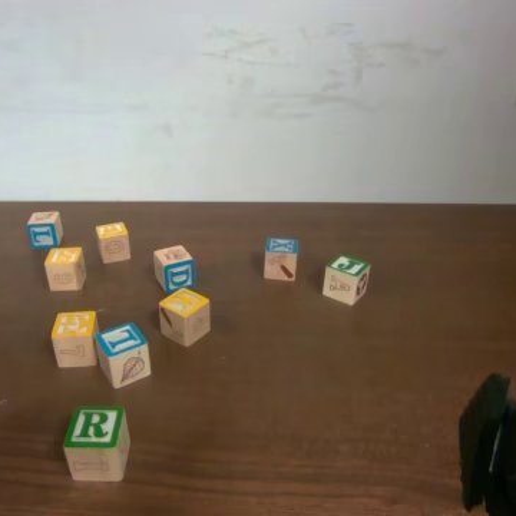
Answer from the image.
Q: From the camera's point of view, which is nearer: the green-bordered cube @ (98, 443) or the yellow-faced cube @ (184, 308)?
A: The green-bordered cube
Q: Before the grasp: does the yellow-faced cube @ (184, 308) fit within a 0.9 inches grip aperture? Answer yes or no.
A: No
